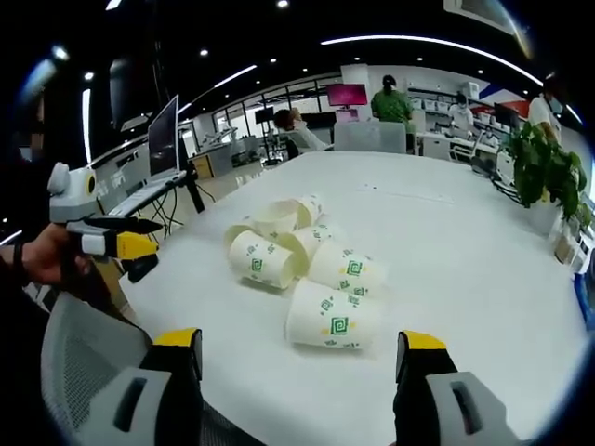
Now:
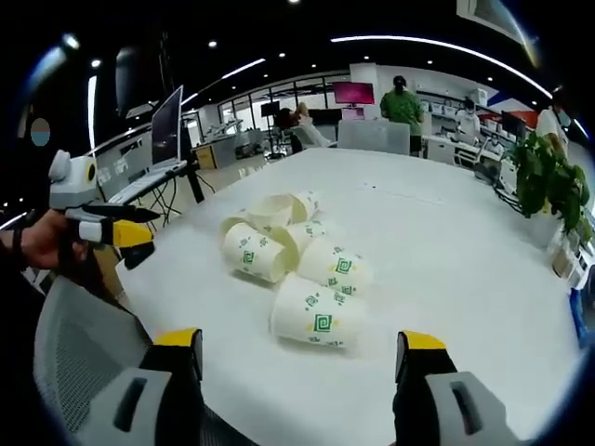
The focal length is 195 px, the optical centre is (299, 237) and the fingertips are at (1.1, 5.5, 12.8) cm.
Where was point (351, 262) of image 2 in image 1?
[362, 264]
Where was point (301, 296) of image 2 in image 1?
[316, 301]
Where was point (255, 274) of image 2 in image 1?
[264, 281]
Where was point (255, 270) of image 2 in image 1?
[264, 277]
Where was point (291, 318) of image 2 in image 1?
[306, 323]
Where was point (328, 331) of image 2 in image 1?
[345, 333]
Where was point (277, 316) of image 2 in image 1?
[292, 323]
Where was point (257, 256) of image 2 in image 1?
[265, 263]
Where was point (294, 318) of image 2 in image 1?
[308, 323]
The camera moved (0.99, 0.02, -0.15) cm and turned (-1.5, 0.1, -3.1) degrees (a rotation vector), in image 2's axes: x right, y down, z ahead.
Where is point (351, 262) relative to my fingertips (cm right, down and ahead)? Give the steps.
Match in image 1: (362, 264)
Lens distortion: small
With the camera's turn undone = (362, 264) rotated by (1.5, -0.1, 3.1) degrees = (360, 262)
Disparity in x = 360 - 351 = 9 px, too small to triangulate
Depth by eye ≈ 21.6 cm
Right of the camera ≈ 6.0 cm
Down from the camera ≈ 2.9 cm
Offset = (right, down, depth) - fingertips = (6.0, 2.9, 21.6) - (1.1, 5.5, 12.8) = (4.9, -2.6, 8.8) cm
If I closed now, would that point be between the fingertips? no
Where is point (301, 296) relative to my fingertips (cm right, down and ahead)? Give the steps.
Match in image 1: (316, 301)
Lens distortion: too large to triangulate
Depth by eye ≈ 17.5 cm
Right of the camera ≈ 0.2 cm
Down from the camera ≈ 5.5 cm
Offset = (right, down, depth) - fingertips = (0.2, 5.5, 17.5) - (1.1, 5.5, 12.8) = (-0.9, 0.0, 4.7) cm
If I closed now, would that point be between the fingertips? no
